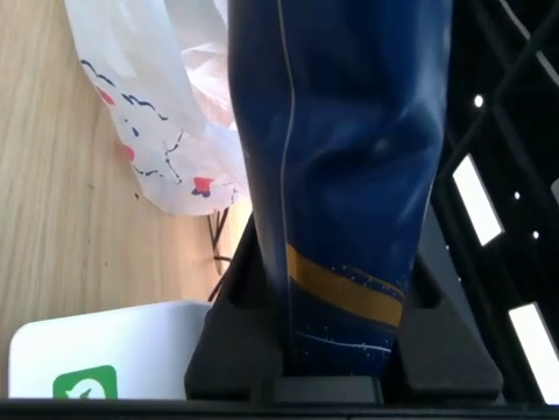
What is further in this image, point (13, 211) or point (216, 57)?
point (216, 57)

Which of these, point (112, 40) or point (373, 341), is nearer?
point (373, 341)

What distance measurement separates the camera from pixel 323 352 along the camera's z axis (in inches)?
2.73

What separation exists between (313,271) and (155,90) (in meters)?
0.149

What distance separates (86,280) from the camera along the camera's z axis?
0.178 meters

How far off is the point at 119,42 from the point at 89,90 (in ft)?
0.251

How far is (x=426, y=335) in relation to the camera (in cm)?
7.3

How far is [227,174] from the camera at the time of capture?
28.0cm

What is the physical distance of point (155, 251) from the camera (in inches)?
11.05

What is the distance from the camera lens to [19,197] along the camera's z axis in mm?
143

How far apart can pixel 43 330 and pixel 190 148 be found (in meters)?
0.129

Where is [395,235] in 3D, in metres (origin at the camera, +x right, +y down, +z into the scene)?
(0.018, 0.004, 0.057)

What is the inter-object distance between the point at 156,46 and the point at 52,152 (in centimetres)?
6.8

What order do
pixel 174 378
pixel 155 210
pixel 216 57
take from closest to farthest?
1. pixel 174 378
2. pixel 155 210
3. pixel 216 57

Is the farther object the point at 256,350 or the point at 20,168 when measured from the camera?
the point at 20,168

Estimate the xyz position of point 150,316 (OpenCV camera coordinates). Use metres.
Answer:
(-0.041, 0.034, 0.121)

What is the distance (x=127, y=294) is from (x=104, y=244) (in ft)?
0.109

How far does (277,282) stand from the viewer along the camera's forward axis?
6.5 centimetres

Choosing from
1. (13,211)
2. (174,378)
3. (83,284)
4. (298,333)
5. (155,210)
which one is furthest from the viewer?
(155,210)

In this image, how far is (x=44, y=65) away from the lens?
0.179 m

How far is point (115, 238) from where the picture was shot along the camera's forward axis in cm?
21.9

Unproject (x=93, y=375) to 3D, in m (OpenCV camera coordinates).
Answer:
(-0.054, 0.048, 0.111)
